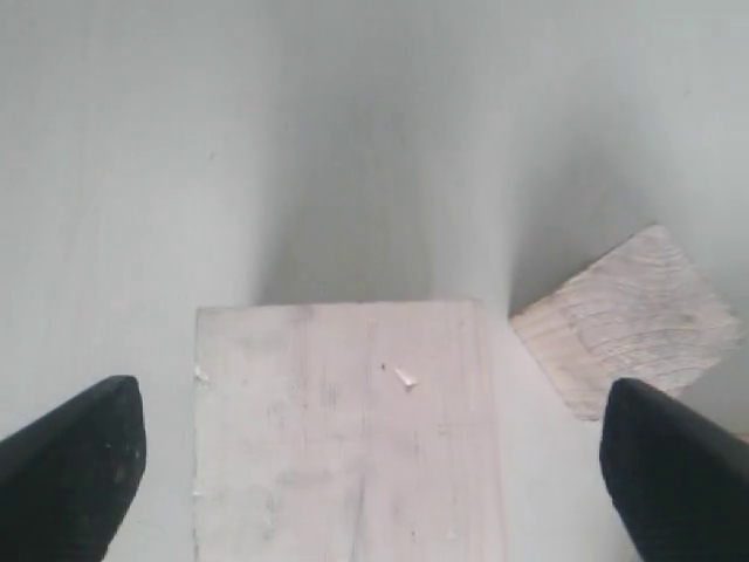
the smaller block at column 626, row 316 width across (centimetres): 6.7
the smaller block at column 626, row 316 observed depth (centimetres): 19.2
